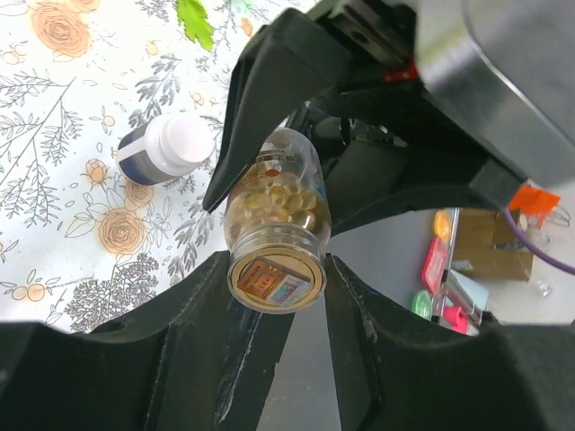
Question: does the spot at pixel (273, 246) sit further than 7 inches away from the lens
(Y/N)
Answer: N

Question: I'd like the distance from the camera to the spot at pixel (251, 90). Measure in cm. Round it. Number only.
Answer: 12

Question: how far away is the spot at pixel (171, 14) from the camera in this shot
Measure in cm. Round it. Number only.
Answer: 36

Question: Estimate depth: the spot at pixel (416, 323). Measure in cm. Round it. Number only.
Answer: 7

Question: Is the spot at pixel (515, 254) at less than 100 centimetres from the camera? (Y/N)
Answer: N

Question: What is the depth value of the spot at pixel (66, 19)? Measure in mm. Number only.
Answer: 287

